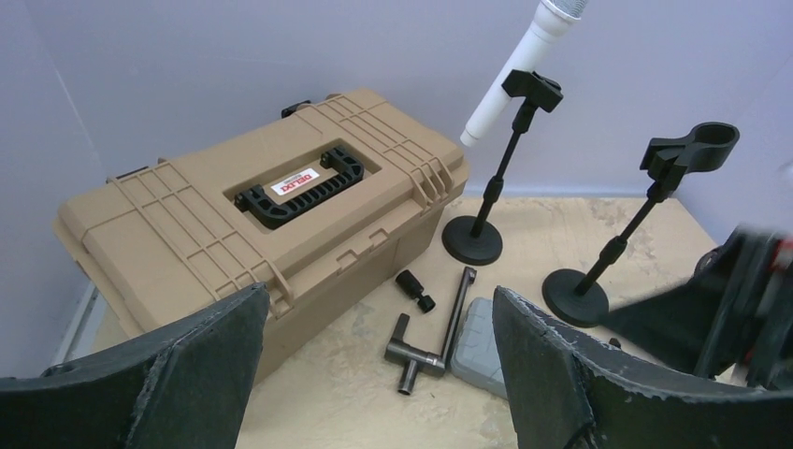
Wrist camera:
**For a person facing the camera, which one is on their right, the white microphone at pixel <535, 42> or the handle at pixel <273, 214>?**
The handle

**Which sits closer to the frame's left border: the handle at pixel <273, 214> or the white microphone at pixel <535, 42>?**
The handle

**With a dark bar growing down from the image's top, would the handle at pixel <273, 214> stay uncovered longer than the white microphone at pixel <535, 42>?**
Yes

